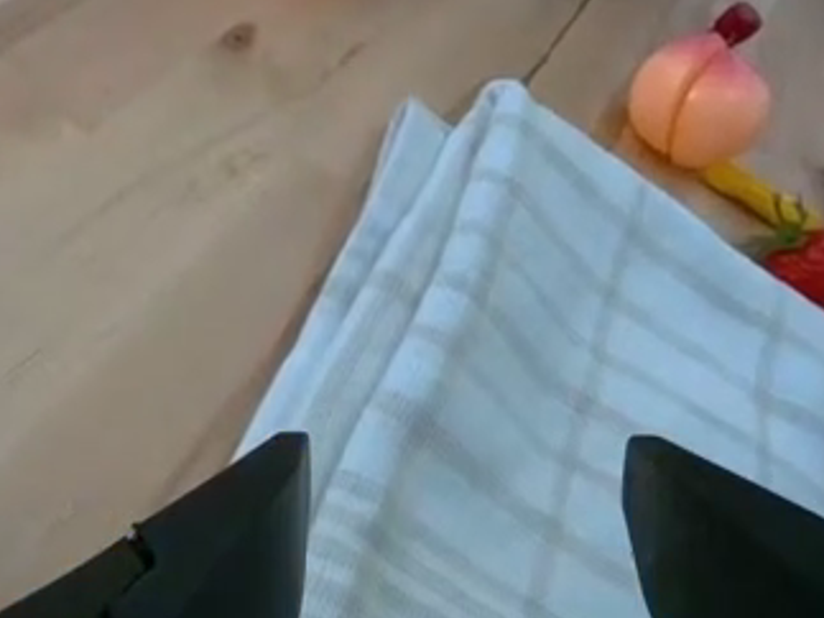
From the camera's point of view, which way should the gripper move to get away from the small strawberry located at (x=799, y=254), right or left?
Left.
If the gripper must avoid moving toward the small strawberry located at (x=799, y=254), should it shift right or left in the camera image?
Left.
